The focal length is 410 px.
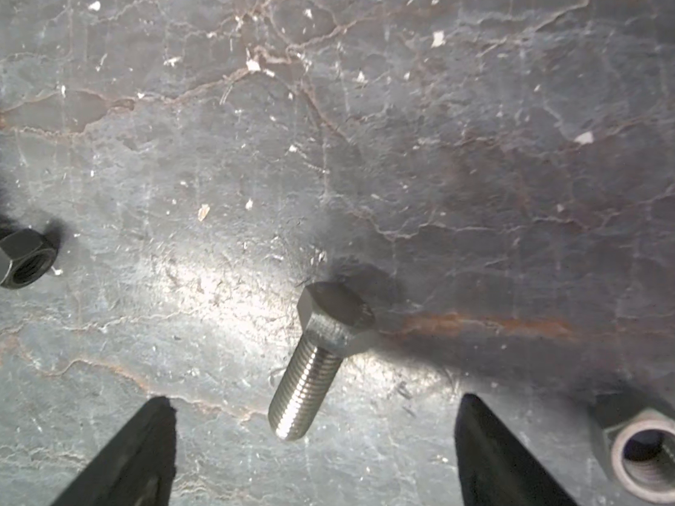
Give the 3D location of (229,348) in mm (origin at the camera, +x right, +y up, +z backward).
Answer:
(-42, -33, -160)

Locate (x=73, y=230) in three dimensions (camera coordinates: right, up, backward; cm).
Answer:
(-11.1, 0.9, -16.5)

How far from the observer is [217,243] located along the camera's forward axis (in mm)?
154

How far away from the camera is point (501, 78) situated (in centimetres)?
12.5

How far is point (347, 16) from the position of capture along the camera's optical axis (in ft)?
0.425

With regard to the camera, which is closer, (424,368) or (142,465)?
(142,465)

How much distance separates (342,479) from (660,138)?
0.485 ft

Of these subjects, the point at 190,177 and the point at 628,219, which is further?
the point at 190,177

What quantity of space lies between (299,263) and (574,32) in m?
0.112

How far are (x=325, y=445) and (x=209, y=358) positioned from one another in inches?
2.09

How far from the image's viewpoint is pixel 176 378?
167mm

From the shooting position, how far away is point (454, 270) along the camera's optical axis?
0.139 metres

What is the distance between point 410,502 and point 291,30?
0.161 meters

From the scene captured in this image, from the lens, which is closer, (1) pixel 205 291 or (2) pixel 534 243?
(2) pixel 534 243

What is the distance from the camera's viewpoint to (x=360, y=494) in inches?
6.31

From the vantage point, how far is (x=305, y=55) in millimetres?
134

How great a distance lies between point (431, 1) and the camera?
0.124 metres
